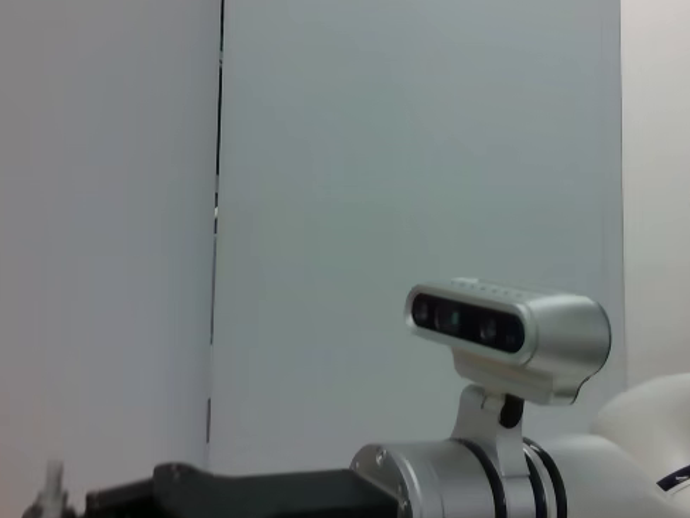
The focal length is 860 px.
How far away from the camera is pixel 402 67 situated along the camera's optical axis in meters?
0.85

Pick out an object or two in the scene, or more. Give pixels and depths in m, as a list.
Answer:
- white wall [276, 176]: 0.890 m

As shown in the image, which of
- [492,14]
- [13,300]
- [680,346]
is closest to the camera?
[13,300]

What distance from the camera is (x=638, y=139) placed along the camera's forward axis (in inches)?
101.99

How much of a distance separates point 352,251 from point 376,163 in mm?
90

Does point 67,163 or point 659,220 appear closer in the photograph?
point 67,163

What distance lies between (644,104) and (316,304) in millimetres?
2012

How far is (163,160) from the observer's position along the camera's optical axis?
80.7 cm

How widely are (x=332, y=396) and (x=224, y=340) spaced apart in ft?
0.43

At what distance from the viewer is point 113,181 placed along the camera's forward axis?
726mm

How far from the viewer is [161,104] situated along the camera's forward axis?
804mm

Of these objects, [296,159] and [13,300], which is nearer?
[13,300]

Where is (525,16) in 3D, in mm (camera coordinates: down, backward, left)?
(-228, -817, -168)

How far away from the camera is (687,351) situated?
2.51 metres

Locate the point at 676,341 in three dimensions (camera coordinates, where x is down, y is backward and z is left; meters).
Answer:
(0.233, -2.526, -0.935)

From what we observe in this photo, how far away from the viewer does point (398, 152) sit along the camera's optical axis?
84.8 centimetres

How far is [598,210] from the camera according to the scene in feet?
2.57

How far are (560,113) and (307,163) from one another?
0.820 ft
